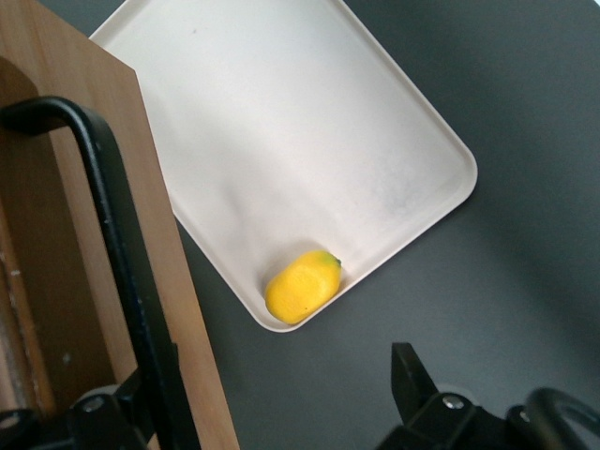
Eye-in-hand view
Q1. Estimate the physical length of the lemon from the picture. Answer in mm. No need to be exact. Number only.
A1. 82

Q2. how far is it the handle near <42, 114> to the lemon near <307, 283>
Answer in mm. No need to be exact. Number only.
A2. 253

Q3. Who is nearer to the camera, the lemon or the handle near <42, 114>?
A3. handle

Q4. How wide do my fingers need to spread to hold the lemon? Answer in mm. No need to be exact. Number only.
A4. 48

